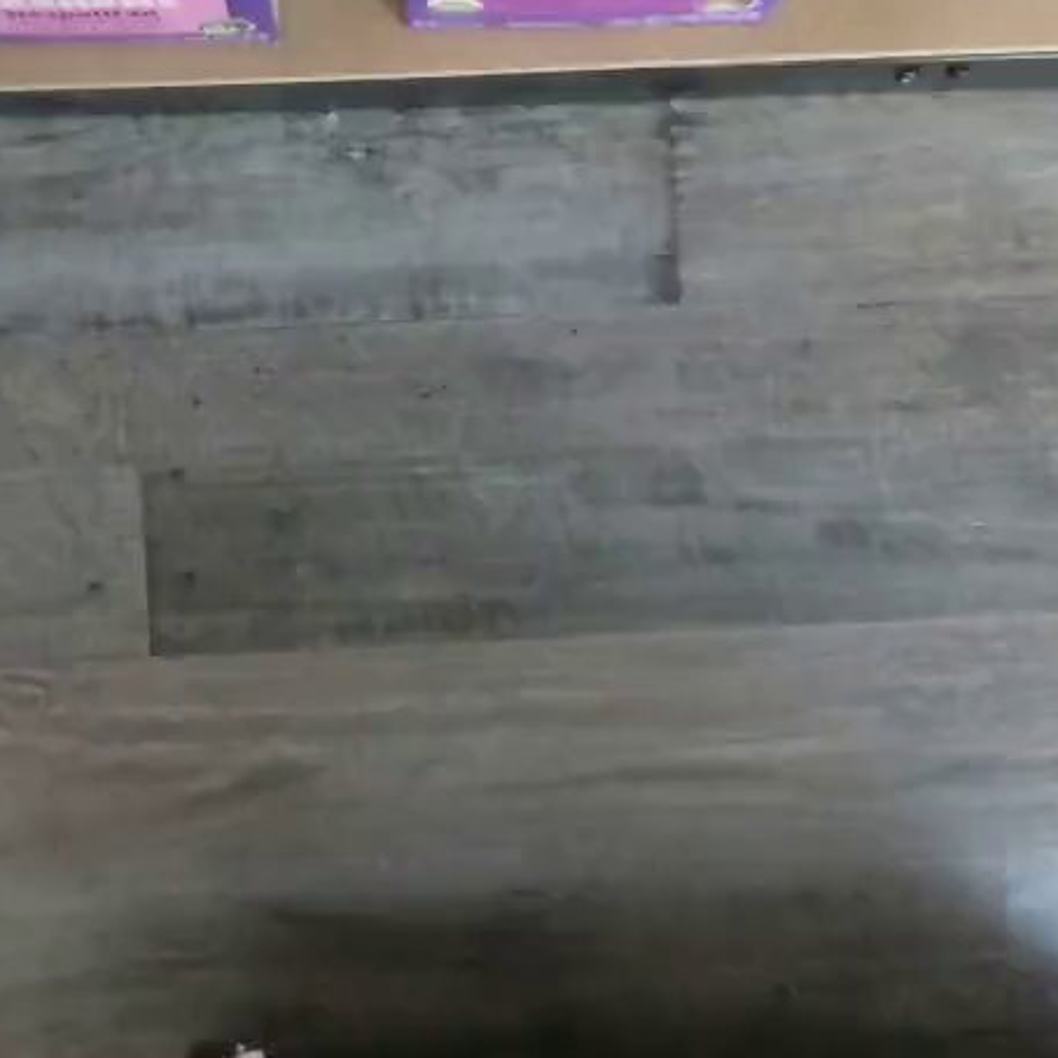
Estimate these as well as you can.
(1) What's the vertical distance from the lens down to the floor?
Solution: 61.9cm
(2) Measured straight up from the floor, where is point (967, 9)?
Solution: 6.9cm
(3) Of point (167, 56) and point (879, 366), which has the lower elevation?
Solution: point (879, 366)
